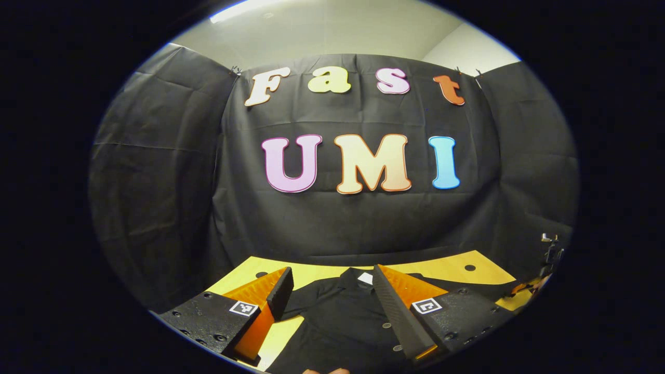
(1) how far is it the point at (355,222) to the point at (252,93)
Report lengths in mm. Reply in plain English.
Solution: Straight-line distance, the point at (355,222) to the point at (252,93): 967 mm.
(2) Report the depth value at the point at (425,191). Report lengths in mm. Reply in plain English.
Solution: In camera coordinates, the point at (425,191) has a depth of 658 mm.
(3) Can you tell how far the point at (252,93) is from the camera in mm? Reply in plain English.
Solution: The scene depth at the point at (252,93) is 718 mm.
(4) The point at (460,180) — depth in mm? Reply in plain English.
Solution: From the lens, the point at (460,180) is about 623 mm away.
(5) Estimate the camera's range to the point at (343,144). Report lengths in mm. Reply in plain English.
Solution: Measured from the camera, the point at (343,144) is 673 mm away.
(6) How far into the scene is the point at (355,222), counting from the camera in mm? Reply in plain English.
Solution: The point at (355,222) has a depth from the camera of 710 mm.
(7) Let me check the distance from the point at (403,154) to the point at (460,180). Report lengths in mm. Reply in plain English.
Solution: Going straight from the point at (403,154) to the point at (460,180) covers 337 mm.
